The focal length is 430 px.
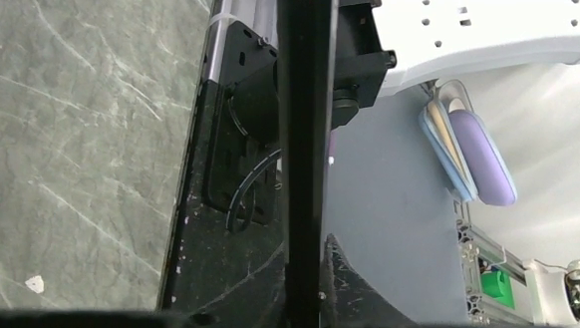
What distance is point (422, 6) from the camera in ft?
1.022

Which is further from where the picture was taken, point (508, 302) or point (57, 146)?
point (508, 302)

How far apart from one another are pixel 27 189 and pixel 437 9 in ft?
0.962

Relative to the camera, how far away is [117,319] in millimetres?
36

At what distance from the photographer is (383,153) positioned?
23.20 inches

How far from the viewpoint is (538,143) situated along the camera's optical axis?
4.287ft

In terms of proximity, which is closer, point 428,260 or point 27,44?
point 27,44

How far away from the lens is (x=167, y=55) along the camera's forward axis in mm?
374

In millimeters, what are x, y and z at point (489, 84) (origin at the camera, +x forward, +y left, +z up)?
(1031, -494, 198)

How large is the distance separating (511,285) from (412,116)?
414 millimetres

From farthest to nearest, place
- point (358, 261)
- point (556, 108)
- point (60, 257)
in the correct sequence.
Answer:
point (556, 108) → point (358, 261) → point (60, 257)

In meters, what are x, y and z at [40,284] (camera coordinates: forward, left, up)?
(0.249, 0.139, -0.068)

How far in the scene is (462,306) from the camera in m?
0.621

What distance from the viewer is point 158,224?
0.314m

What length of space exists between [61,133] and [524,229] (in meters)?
2.233

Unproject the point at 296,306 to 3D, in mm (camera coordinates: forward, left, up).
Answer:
(83, -1, -28)

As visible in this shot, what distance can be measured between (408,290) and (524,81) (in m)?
0.763

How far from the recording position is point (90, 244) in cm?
27.5

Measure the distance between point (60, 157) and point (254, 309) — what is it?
0.244 m

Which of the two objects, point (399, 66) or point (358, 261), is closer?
point (399, 66)

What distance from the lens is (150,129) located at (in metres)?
0.337

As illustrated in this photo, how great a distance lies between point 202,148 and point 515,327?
0.341 metres

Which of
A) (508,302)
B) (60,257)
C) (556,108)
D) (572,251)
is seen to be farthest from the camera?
(572,251)
